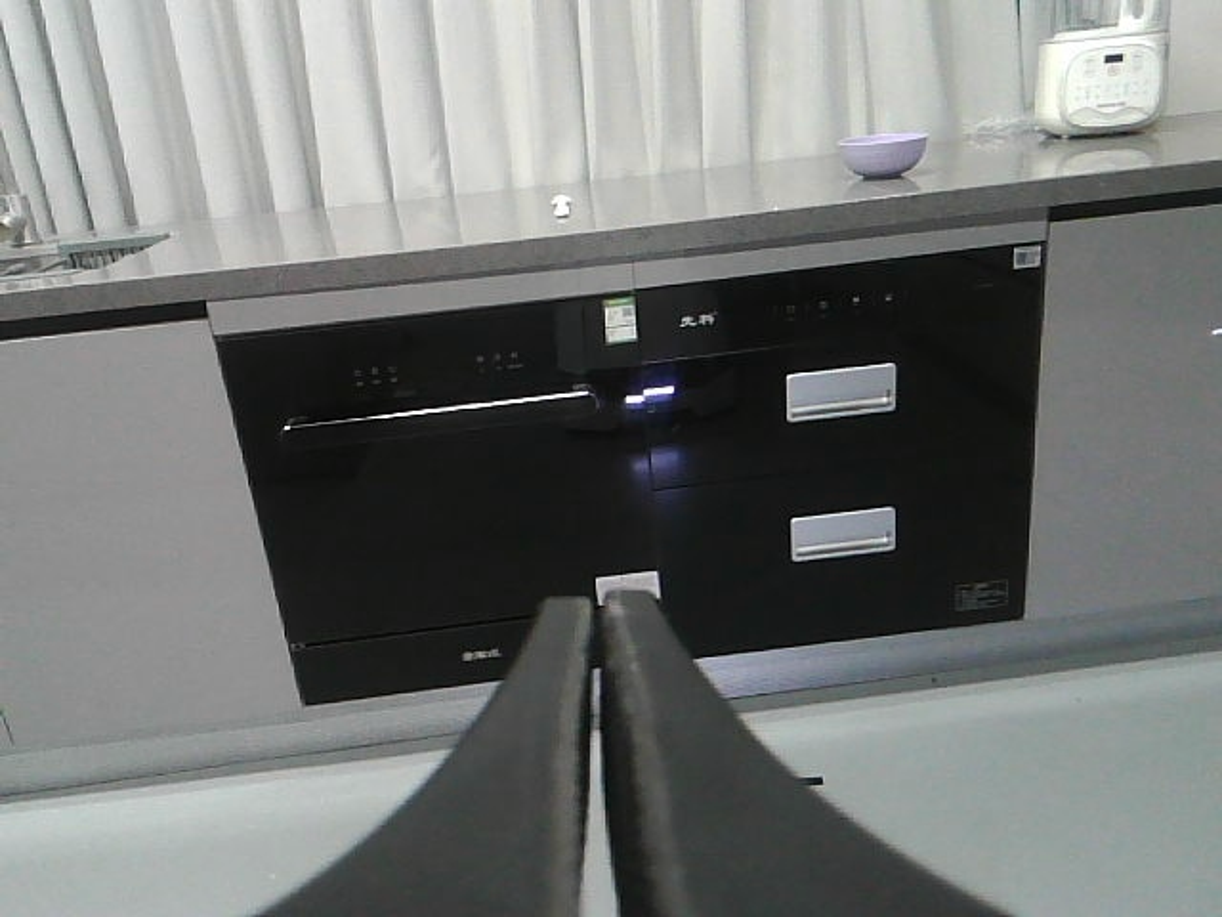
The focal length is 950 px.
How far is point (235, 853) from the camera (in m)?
1.38
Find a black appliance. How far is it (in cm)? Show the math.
Location: (795, 447)
Endpoints: (260, 520), (1031, 430)
Span in the image = sqrt((1031 - 260)^2 + (520 - 430)^2) = 776 px
Actual span ≈ 115.9 cm
Depth = focal length * actual span / span in the image = 950 * 115.9 / 776 = 141.9 cm
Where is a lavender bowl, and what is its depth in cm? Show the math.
Location: (875, 153)
Endpoints: (843, 157), (923, 153)
Span in the image = sqrt((923 - 843)^2 + (157 - 153)^2) = 80 px
Actual span ≈ 11.5 cm
Depth = focal length * actual span / span in the image = 950 * 11.5 / 80 = 136.6 cm
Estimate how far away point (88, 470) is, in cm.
134.3
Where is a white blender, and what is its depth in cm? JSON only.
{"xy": [1100, 85], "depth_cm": 162.1}
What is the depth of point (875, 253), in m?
1.33
